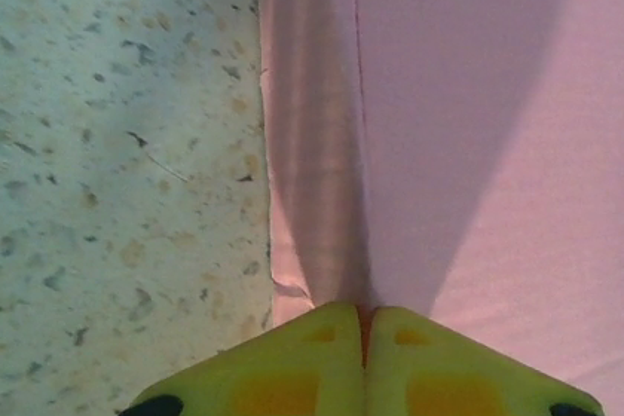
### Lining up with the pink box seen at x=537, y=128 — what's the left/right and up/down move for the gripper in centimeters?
Move 3.6 cm to the right and 1.8 cm up to align with the pink box.

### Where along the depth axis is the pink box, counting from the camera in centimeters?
The camera is 12.1 cm from the pink box.

